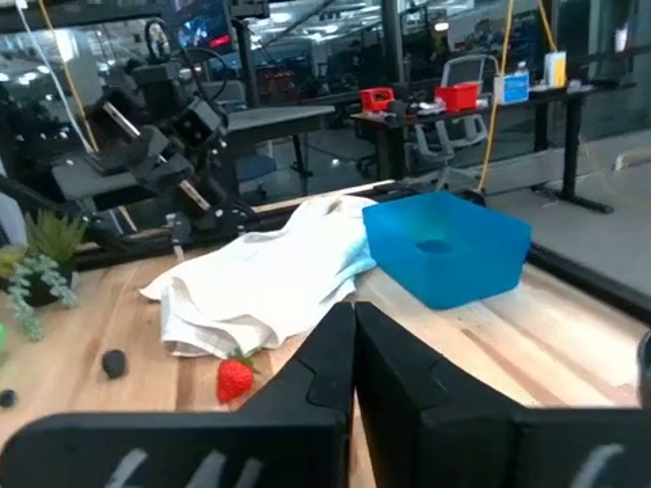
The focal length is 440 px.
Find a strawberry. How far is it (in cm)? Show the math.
Location: (235, 372)
Opposite edges: (217, 376), (252, 376)
Size in the image = 252 - 217 = 35 px
Physical size ≈ 2.9 cm
Depth = focal length * physical size / size in the image = 440 * 2.9 / 35 = 36.5 cm
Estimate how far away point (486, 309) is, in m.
0.444
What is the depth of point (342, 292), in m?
0.498
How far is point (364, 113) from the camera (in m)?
2.980
